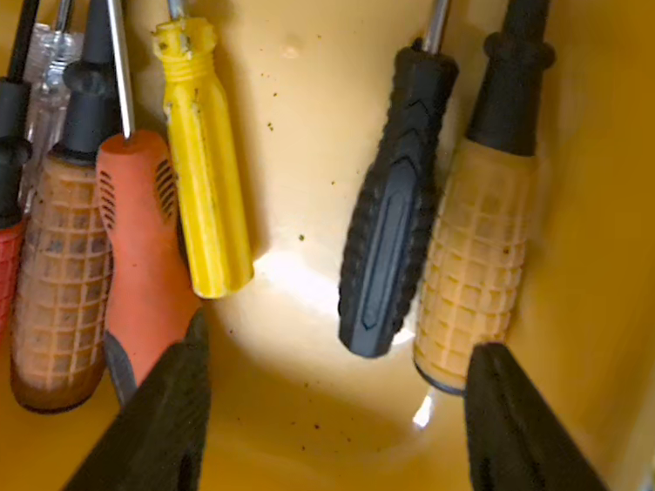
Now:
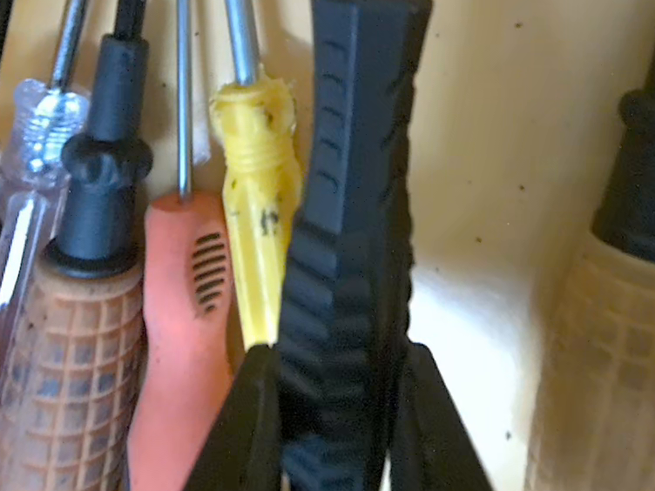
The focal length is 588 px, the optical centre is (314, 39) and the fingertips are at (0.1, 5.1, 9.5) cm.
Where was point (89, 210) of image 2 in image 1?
[84, 113]
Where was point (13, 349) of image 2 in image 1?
[30, 222]
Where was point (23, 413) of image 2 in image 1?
[36, 266]
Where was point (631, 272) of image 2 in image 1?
[489, 158]
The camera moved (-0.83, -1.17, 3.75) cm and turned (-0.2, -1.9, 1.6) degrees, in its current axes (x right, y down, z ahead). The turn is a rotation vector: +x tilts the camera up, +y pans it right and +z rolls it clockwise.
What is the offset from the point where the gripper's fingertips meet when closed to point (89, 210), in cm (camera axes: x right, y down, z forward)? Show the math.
In image 1: (84, 113)
Lens distortion: small
With the camera's turn undone = (84, 113) rotated by (0.2, 1.9, -1.6) degrees = (108, 116)
Disparity in y = 116 - 210 = -94 px
Pixels from centre = 116 - 39 = 77 px
Depth = (focal length * move down - pixels from centre * move ahead) / disparity = (588 * (-1.17) - 77 * 3.75) / (-94) = (-687.96 - 288.75) / (-94) = -976.71 / (-94) = 10.4 cm
Right of the camera ≈ -4.0 cm
Down from the camera ≈ 2.8 cm
Offset = (right, down, depth) - fingertips = (-4.0, 2.8, 10.4) - (0.1, 5.1, 9.5) = (-4.1, -2.3, 0.9) cm
If I closed now, would that point be between the fingertips? no
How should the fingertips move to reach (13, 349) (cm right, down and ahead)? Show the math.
In image 1: (30, 222)
Lens distortion: small
With the camera's turn undone = (30, 222) rotated by (0.2, 1.9, -1.6) degrees = (59, 224)
Disparity in y = 224 - 349 = -125 px
Pixels from centre = 224 - 39 = 185 px
Depth = (focal length * move down - pixels from centre * move ahead) / disparity = (588 * (-1.17) - 185 * 3.75) / (-125) = (-687.96 - 693.75) / (-125) = -1381.71 / (-125) = 11.1 cm
Right of the camera ≈ -5.8 cm
Down from the camera ≈ 5.4 cm
Offset = (right, down, depth) - fingertips = (-5.8, 5.4, 11.1) - (0.1, 5.1, 9.5) = (-5.9, 0.3, 1.6) cm
If I closed now, would that point be between the fingertips? no
